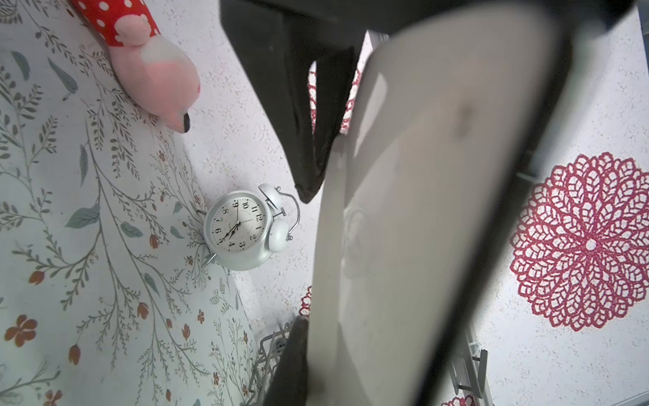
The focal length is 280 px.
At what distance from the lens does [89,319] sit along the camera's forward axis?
0.726 feet

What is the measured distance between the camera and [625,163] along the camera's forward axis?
0.583 m

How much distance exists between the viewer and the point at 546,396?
0.678 metres

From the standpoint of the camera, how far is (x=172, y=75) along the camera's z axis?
0.325 meters

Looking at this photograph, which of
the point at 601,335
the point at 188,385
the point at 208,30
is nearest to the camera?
the point at 188,385

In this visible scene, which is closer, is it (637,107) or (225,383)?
(225,383)

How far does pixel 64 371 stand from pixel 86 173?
15.1 centimetres

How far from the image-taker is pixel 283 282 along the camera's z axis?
590 mm

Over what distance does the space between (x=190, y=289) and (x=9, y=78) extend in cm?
26.1

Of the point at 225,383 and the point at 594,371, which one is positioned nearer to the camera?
the point at 225,383

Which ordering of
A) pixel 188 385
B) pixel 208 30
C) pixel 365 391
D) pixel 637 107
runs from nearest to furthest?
pixel 365 391 < pixel 188 385 < pixel 208 30 < pixel 637 107

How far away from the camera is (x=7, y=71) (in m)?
0.204

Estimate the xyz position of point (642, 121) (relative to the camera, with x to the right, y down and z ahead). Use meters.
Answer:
(0.687, -0.167, 0.568)

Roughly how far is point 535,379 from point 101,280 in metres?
0.867

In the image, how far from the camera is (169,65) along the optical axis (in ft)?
1.052

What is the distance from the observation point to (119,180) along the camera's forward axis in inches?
11.58

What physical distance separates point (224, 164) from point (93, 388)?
1.233 ft

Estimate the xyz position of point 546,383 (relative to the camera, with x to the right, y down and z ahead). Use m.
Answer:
(0.523, 0.393, 0.672)

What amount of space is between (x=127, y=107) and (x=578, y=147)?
825 mm

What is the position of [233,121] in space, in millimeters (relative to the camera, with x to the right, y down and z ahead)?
(-173, -148, 518)

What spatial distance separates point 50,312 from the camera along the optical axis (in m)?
0.195

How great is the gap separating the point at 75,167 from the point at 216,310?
0.857ft

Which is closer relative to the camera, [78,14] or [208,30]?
[78,14]
